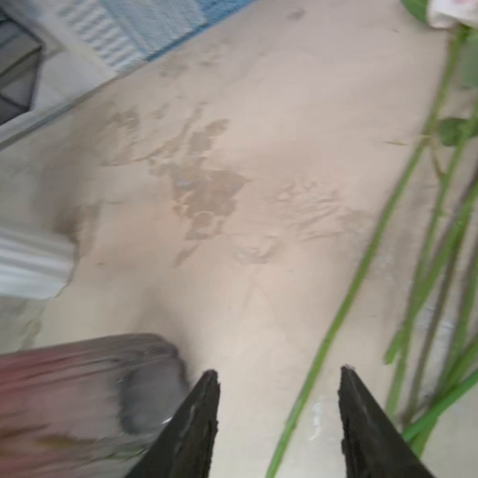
Input: Tell me the sideways distance I'd have to cover to line up with the stem at (455, 45).
Output: Right: 15.9 centimeters.
Input: What's the along-axis gap between the gripper tips and the stem at (455, 45)?
Output: 22.0 centimeters.
Input: How far is the stem at (455, 45) from the tool's pointing line, up or down, in the wrist camera image?
Output: Up: 12.2 centimeters.
